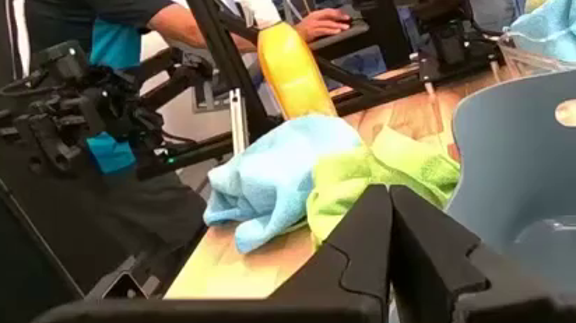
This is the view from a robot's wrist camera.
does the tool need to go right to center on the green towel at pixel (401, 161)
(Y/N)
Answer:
Y
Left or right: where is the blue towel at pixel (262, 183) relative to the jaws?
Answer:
Left
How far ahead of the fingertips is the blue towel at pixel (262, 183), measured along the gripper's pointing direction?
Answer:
341 millimetres
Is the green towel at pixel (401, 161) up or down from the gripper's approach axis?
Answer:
Down
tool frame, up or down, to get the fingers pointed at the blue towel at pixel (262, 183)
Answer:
Down
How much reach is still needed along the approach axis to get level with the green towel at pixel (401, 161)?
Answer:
290 millimetres
